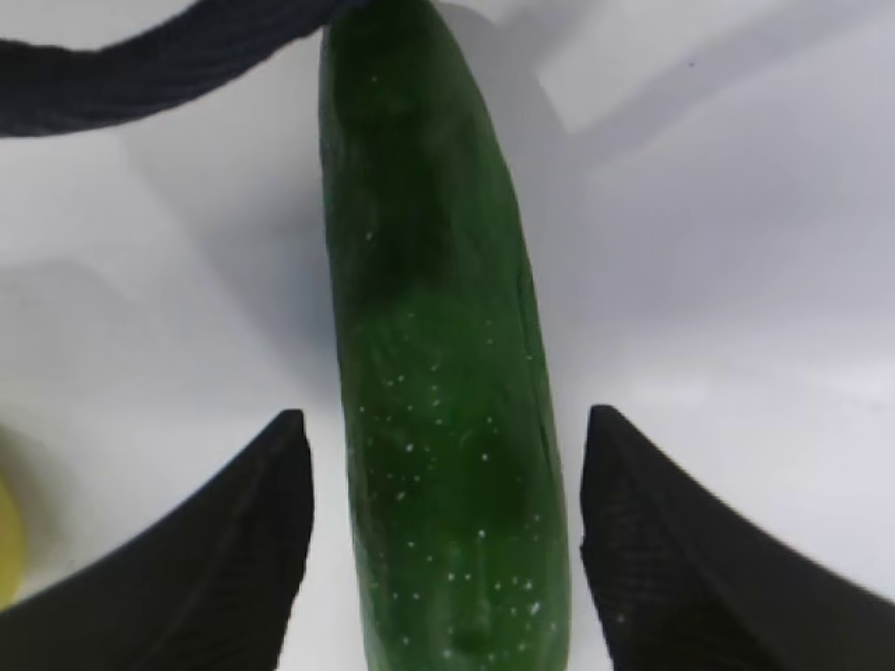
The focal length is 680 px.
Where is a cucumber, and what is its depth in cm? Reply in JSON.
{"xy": [457, 499], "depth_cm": 13.2}
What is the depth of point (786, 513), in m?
0.173
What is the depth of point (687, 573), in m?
0.073
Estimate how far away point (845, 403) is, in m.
0.178
